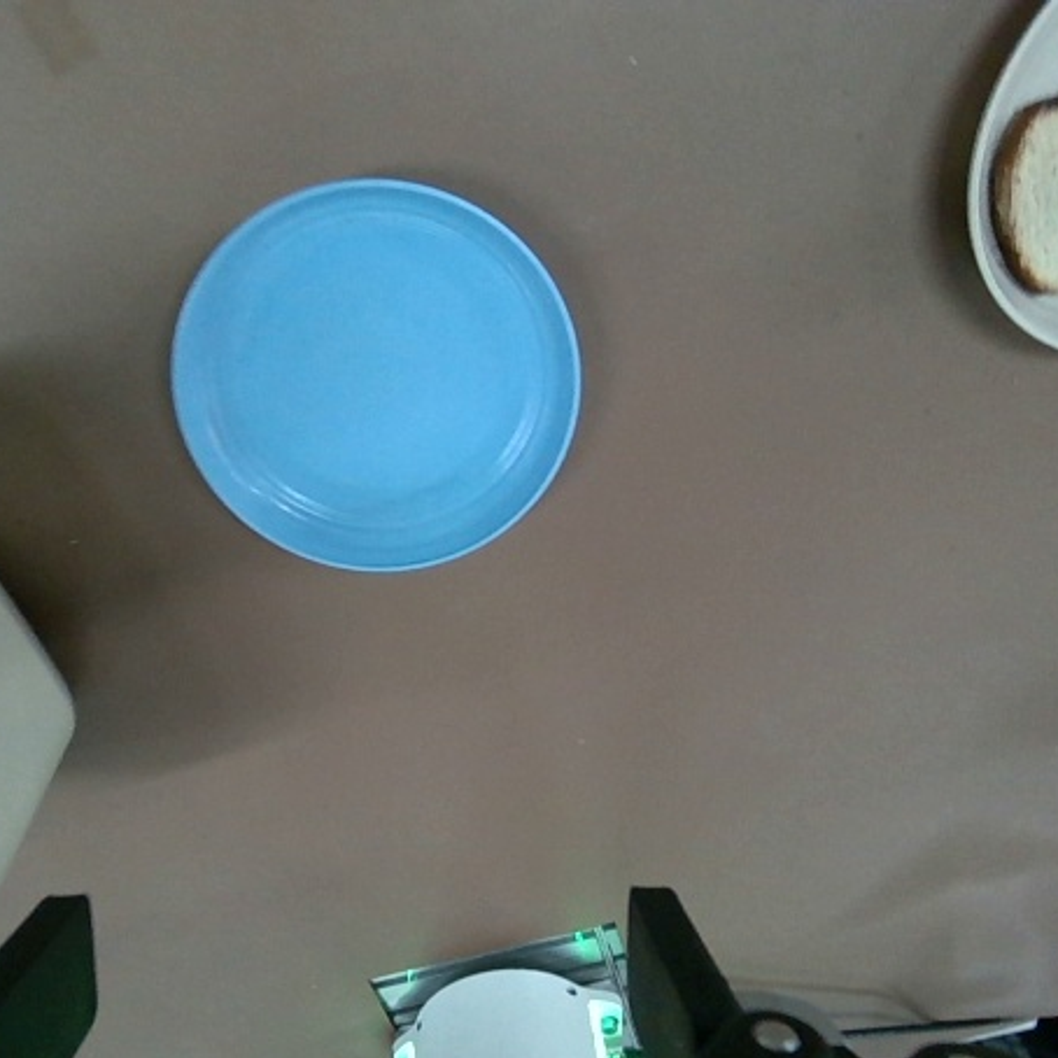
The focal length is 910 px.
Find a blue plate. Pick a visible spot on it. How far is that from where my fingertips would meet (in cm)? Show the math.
Where the fingertips would meet: pixel (367, 910), depth ~ 16.4 cm
Blue plate: pixel (378, 383), depth ~ 45.5 cm
Forward = object depth - fingertip depth = 45.5 - 16.4 = 29.1 cm
Right of the fingertips ~ -1.3 cm
Down from the fingertips ~ -15.6 cm
Distance = sqrt(forward**2 + right**2 + down**2) = sqrt(29.1**2 + (-1.3)**2 + (-15.6)**2) = 33.0 cm
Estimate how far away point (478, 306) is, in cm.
43.6
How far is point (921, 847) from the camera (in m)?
0.643
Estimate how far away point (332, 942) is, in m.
0.676
